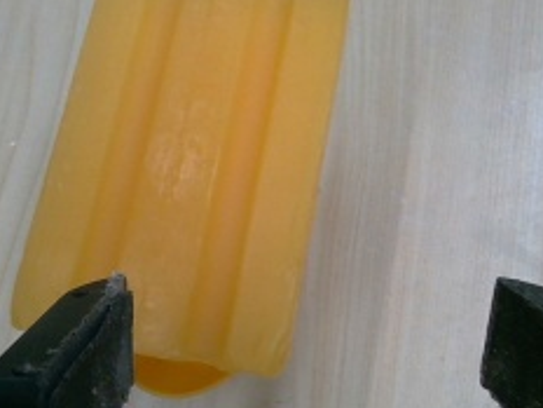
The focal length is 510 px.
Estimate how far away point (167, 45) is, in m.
0.135
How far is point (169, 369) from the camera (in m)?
0.145
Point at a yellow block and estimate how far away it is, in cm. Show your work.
Position in the image: (176, 202)
Endpoints: (52, 159), (313, 205)
Apparent size = √((313 − 52)² + (205 − 159)²) = 265 px
Physical size ≈ 6.8 cm
Depth = focal length × physical size ÷ apparent size = 510 × 6.8 ÷ 265 = 13.1 cm
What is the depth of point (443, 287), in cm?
20.3
